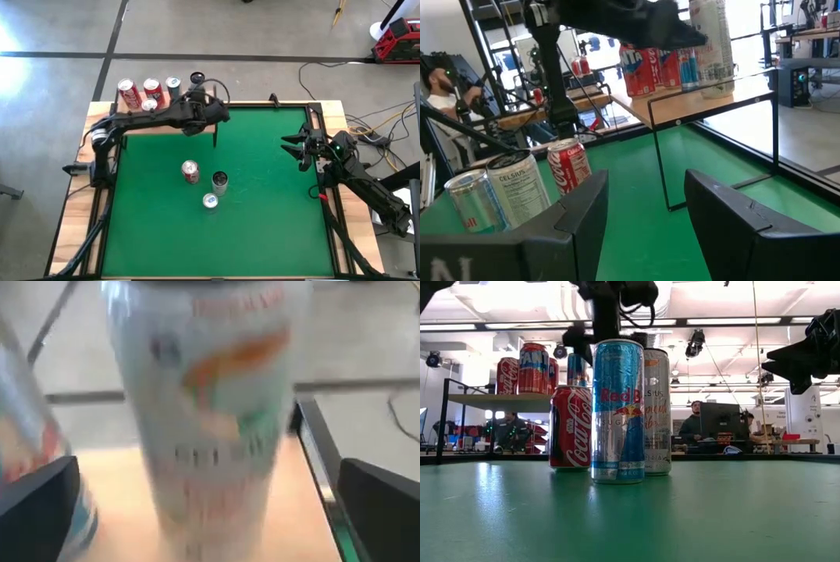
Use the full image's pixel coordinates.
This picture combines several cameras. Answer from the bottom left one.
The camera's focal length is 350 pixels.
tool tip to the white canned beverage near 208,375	0.036 m
